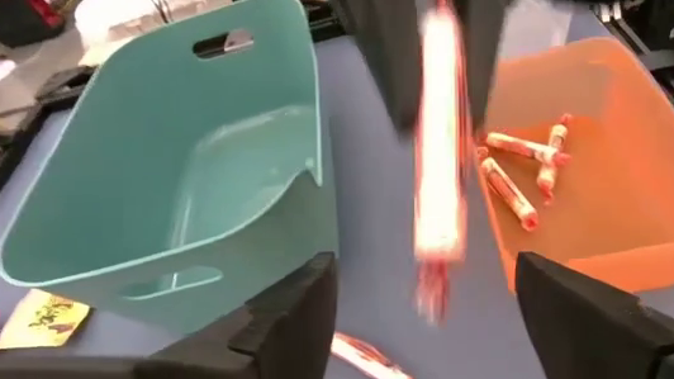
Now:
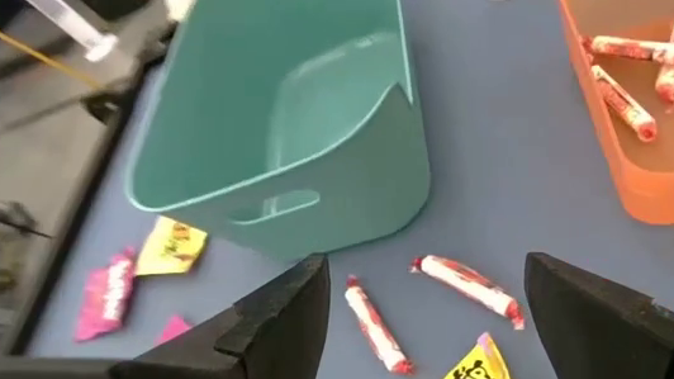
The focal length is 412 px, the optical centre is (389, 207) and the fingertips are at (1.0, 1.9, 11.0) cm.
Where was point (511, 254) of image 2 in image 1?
[409, 336]
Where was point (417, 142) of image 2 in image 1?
[326, 220]
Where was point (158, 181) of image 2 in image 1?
[38, 252]
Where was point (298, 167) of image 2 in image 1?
[201, 247]
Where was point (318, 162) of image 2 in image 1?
[223, 243]
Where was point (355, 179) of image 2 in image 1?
[259, 258]
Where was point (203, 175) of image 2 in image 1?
[92, 249]
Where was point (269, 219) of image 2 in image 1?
[165, 294]
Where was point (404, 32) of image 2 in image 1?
[320, 110]
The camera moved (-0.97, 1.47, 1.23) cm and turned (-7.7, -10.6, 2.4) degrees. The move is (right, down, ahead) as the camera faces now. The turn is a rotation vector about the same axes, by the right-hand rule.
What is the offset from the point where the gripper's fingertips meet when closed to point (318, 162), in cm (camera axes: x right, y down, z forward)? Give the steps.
Same point in image 1: (223, 243)
Lens distortion: small
Corrected for the turn = (223, 243) rotated by (7.7, 10.6, -2.4) degrees = (307, 192)
Disparity in y = 192 - 162 = 30 px
Pixels from centre = 192 - 207 = -15 px
Depth = (focal length · move down - pixels from centre · move ahead) / disparity = (412 · 1.47 - (-15) · 1.23) / 30 = (605.64 - (-18.45)) / 30 = 624.09 / 30 = 20.8 cm
Right of the camera = (x - centre x) · depth / focal length = (318 - 389) · 20.8 / 412 = -3.6 cm
Down from the camera = (y - centre y) · depth / focal length = (162 - 207) · 20.8 / 412 = -2.3 cm
From the fingertips = (right, down, depth) - fingertips = (-3.6, -2.3, 20.8) - (1.0, 1.9, 11.0) = (-4.6, -4.2, 9.8) cm
Between the fingers? no
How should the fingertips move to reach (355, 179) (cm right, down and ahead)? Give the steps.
Same point in image 1: (259, 258)
Lens distortion: small
Corrected for the turn = (259, 258) rotated by (7.7, 10.6, -2.4) degrees = (341, 205)
Disparity in y = 205 - 179 = 26 px
Pixels from centre = 205 - 207 = -2 px
Depth = (focal length · move down - pixels from centre · move ahead) / disparity = (412 · 1.47 - (-2) · 1.23) / 26 = (605.64 - (-2.46)) / 26 = 608.1 / 26 = 23.4 cm
Right of the camera = (x - centre x) · depth / focal length = (355 - 389) · 23.4 / 412 = -1.9 cm
Down from the camera = (y - centre y) · depth / focal length = (179 - 207) · 23.4 / 412 = -1.6 cm
From the fingertips = (right, down, depth) - fingertips = (-1.9, -1.6, 23.4) - (1.0, 1.9, 11.0) = (-2.9, -3.5, 12.4) cm
Between the fingers? no
